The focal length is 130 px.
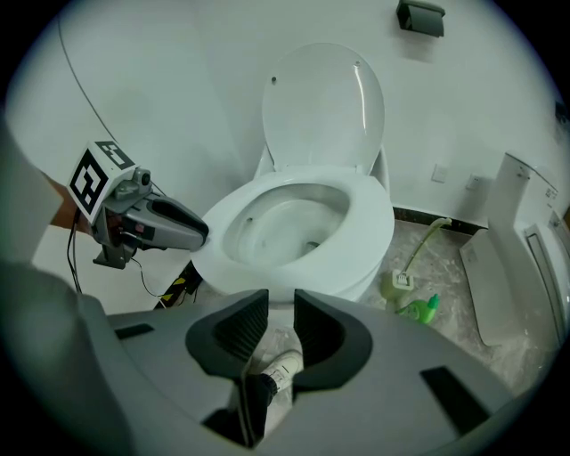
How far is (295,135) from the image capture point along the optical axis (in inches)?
15.11

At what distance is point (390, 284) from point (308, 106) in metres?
0.698

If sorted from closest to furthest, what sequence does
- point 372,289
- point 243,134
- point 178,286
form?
point 372,289, point 178,286, point 243,134

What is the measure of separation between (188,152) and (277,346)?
102.5 cm

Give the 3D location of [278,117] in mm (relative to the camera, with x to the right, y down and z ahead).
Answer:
(-20, -355, 365)

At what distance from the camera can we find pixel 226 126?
75.4 cm

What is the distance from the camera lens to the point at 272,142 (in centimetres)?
41.9

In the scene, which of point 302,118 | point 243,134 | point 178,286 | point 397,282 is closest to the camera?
point 302,118

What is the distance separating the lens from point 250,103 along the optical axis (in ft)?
1.968

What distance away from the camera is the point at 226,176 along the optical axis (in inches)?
34.09

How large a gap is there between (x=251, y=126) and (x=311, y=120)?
545 millimetres

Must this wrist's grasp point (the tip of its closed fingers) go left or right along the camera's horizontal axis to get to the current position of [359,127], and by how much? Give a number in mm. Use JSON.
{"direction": "right", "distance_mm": 212}

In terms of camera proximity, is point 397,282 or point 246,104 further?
point 246,104

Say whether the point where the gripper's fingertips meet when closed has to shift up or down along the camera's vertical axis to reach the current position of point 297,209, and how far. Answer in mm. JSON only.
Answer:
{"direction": "up", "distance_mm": 110}

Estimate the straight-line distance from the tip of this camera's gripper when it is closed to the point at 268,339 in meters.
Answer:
0.525

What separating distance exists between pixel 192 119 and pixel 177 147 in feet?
0.651

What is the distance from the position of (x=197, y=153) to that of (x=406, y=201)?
1272mm

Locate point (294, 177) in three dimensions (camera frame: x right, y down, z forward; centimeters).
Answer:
(2.9, -14.0, 37.2)

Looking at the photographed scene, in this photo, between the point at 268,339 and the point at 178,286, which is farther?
the point at 178,286

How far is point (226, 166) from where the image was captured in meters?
0.849

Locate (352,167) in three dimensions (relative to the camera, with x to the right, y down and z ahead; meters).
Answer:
(0.202, -0.174, 0.355)

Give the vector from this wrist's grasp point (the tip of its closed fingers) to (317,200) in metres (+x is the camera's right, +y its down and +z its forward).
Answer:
(0.115, -0.136, 0.317)

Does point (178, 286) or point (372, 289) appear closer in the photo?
point (372, 289)

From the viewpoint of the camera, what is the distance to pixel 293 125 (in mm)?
366

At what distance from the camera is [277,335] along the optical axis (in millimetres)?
446

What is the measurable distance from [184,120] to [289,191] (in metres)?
0.738

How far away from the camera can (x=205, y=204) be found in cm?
75.1
